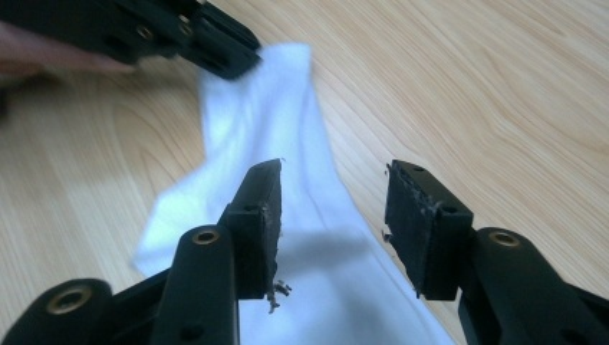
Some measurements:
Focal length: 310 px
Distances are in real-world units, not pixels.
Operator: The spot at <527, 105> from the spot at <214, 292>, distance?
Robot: ~22.5 cm
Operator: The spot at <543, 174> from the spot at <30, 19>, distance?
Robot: ~26.5 cm
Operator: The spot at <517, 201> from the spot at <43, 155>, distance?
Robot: ~27.2 cm
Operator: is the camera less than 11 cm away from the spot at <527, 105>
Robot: no
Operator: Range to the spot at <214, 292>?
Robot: ~5.5 cm
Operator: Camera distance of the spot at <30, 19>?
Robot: ~12.7 cm
